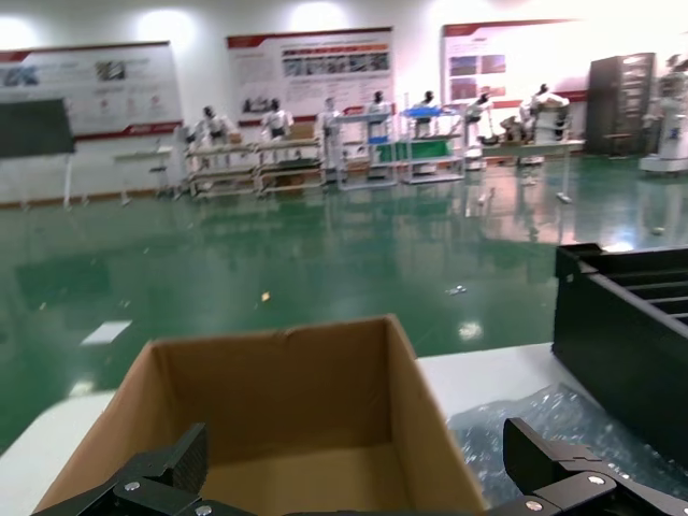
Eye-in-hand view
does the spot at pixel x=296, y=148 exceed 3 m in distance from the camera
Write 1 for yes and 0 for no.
1
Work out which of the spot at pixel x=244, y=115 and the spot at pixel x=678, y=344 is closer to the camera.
the spot at pixel x=678, y=344
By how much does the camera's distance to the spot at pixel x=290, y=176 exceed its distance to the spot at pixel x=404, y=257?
3.08 m
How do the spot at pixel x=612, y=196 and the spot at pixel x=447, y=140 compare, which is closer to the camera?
the spot at pixel x=612, y=196
